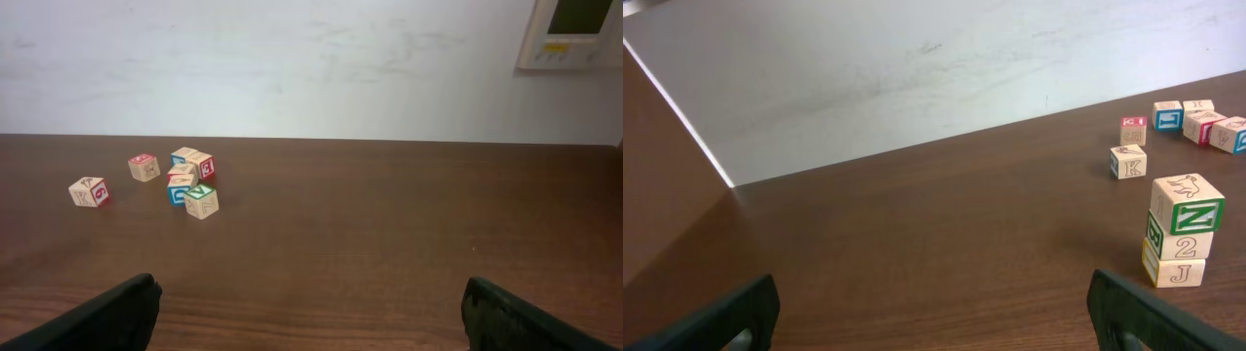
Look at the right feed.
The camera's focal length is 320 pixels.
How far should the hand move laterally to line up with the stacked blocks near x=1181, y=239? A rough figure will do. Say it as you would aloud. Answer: Right seven inches.
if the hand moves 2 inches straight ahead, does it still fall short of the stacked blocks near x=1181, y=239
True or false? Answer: True.
